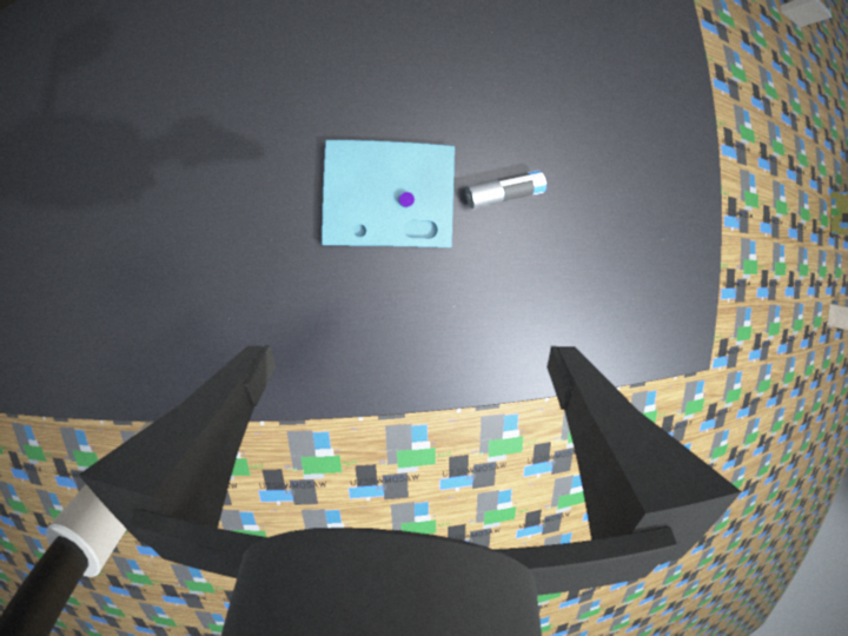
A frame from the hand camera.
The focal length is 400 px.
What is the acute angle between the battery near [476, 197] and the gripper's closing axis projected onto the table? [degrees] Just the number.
15
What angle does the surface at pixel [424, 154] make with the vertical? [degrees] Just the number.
90
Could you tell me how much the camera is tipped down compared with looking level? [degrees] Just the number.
75
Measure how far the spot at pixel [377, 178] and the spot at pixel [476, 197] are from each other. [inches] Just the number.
3
